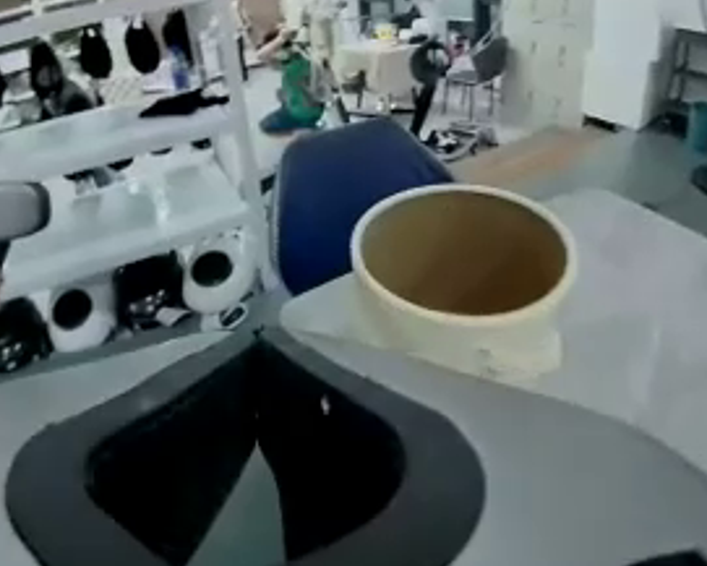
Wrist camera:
[INFO] container position in the image: (457,262)
